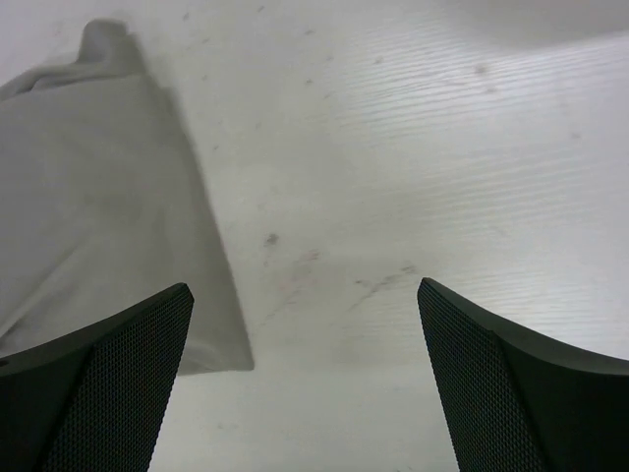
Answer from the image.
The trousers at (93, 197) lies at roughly 29 cm from the camera.
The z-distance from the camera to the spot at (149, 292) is 31 cm.
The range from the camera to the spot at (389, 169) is 25 cm.
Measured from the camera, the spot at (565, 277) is 24 cm away.
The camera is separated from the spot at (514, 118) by 23 cm.
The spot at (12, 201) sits 31 cm from the camera.
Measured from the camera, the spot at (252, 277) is 29 cm away.
